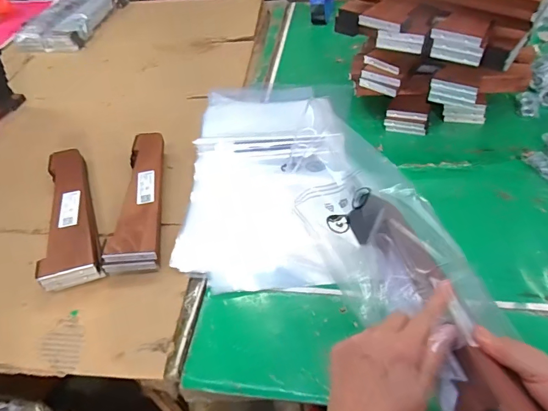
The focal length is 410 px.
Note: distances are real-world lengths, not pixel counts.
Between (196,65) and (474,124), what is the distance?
651 millimetres

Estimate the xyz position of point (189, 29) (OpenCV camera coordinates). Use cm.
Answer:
(-23.1, -48.2, 112.0)

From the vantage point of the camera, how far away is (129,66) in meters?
1.033

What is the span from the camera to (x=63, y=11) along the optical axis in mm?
1194

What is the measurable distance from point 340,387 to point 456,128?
2.087ft

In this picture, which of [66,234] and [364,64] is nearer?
[66,234]

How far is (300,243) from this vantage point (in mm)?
636

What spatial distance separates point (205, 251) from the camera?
653 millimetres

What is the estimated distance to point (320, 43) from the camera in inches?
42.22

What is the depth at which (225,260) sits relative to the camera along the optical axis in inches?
25.18

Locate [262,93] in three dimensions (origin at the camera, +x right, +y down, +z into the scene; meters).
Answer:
(-0.026, -0.259, 0.939)

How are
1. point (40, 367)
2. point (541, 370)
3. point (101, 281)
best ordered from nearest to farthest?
1. point (541, 370)
2. point (40, 367)
3. point (101, 281)

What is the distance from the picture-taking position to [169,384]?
1.734ft

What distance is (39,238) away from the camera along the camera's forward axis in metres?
0.704

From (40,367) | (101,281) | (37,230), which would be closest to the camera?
(40,367)

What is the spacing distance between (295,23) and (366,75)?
46.1cm

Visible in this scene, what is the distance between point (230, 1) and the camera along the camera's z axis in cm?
117.7

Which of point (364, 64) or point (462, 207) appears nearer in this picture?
point (462, 207)

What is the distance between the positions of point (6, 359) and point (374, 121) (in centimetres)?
74.5

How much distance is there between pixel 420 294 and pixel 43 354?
0.501 metres

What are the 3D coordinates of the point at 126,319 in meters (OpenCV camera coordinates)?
(-0.213, 0.165, 0.593)

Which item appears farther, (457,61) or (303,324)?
(457,61)

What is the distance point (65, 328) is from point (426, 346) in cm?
49.5
